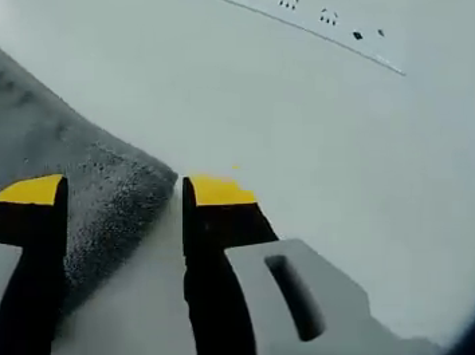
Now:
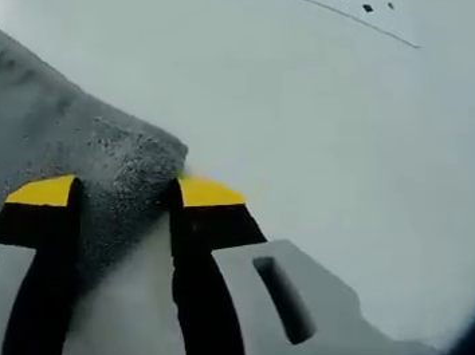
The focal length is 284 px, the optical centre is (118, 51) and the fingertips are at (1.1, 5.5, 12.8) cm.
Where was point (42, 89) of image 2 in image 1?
[40, 111]
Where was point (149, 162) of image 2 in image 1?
[142, 188]
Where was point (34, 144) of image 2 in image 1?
[33, 166]
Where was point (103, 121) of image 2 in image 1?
[100, 146]
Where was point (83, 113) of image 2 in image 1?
[80, 137]
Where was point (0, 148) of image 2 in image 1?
[0, 168]
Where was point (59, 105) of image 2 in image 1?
[57, 128]
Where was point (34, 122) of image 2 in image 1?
[33, 145]
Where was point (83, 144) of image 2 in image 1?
[79, 166]
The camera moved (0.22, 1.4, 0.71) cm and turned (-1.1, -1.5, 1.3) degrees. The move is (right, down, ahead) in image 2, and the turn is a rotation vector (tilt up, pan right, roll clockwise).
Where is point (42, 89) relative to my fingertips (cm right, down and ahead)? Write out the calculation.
Same point in image 1: (40, 111)
Lens distortion: too large to triangulate
Depth ≈ 17.2 cm
Right of the camera ≈ -4.8 cm
Down from the camera ≈ 2.3 cm
From the fingertips = (right, down, depth) - fingertips = (-4.8, 2.3, 17.2) - (1.1, 5.5, 12.8) = (-5.9, -3.2, 4.4) cm
Would the fingertips close on that exact spot? no
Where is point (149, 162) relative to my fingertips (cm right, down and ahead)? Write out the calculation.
Same point in image 1: (142, 188)
Lens distortion: too large to triangulate
Depth ≈ 11.7 cm
Right of the camera ≈ 1.4 cm
Down from the camera ≈ 4.9 cm
From the fingertips = (right, down, depth) - fingertips = (1.4, 4.9, 11.7) - (1.1, 5.5, 12.8) = (0.3, -0.6, -1.1) cm
Would the fingertips close on that exact spot? yes
